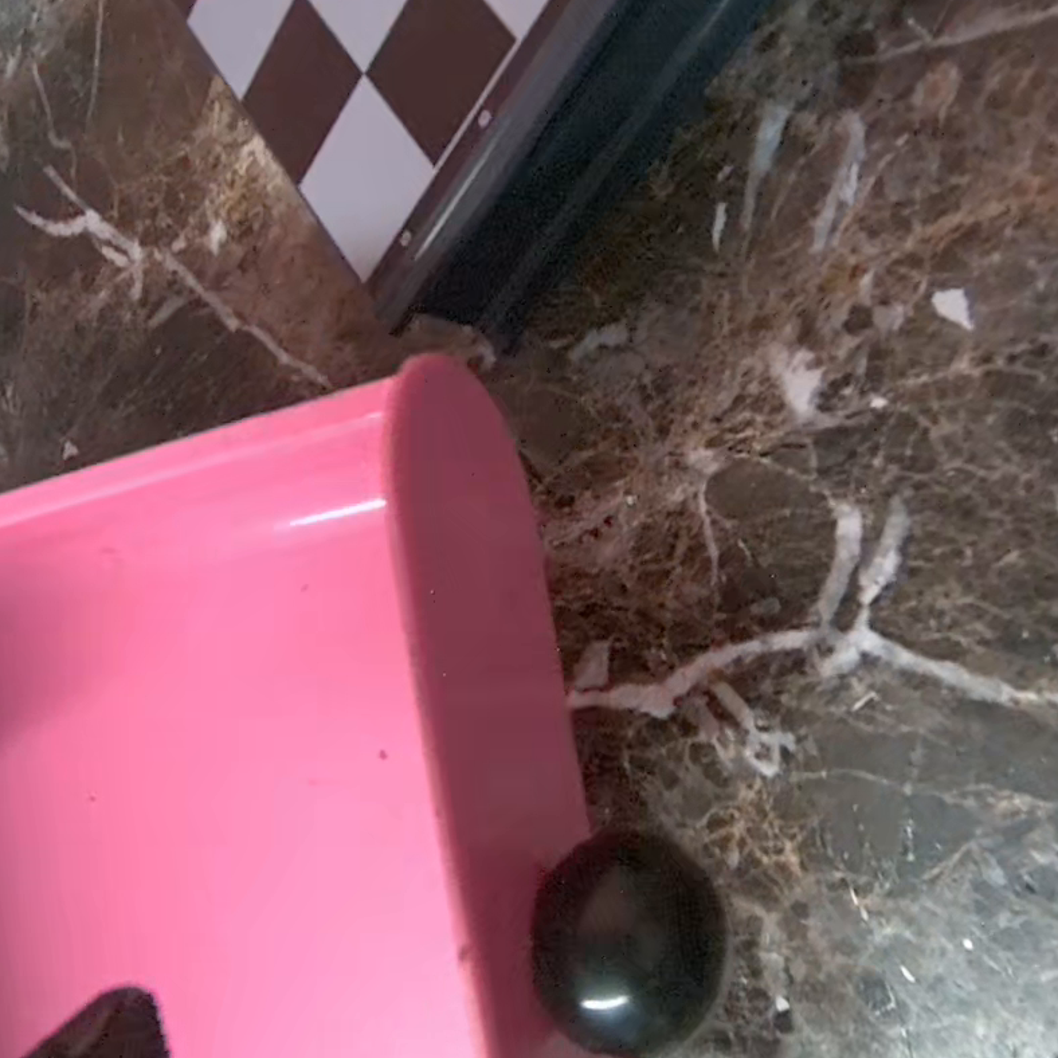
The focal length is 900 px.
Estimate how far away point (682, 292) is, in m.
0.190
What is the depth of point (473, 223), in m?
0.171
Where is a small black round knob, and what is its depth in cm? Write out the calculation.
Pixel: (639, 992)
Edges: (533, 944), (725, 944)
Apparent size = 725 − 533 = 192 px
Real size ≈ 2.9 cm
Distance = focal length × real size ÷ apparent size = 900 × 2.9 ÷ 192 = 13.6 cm
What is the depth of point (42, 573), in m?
0.185
